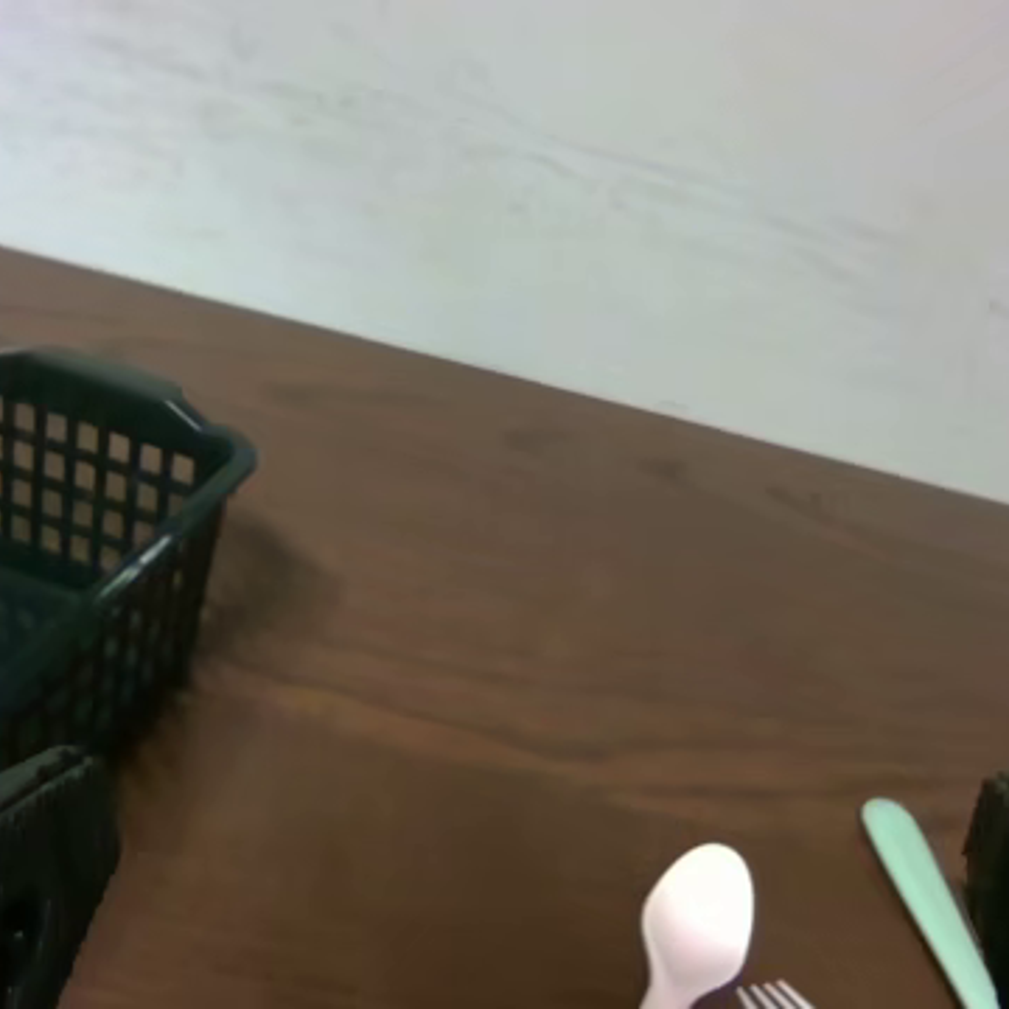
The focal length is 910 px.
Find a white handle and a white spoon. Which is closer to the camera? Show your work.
White handle: at (892, 828), depth: about 34.0 cm
White spoon: at (699, 901), depth: about 28.5 cm
Comparison: 28.5 < 34.0
Answer: white spoon
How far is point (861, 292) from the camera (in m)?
0.577
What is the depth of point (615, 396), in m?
0.625
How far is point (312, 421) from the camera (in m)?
0.504
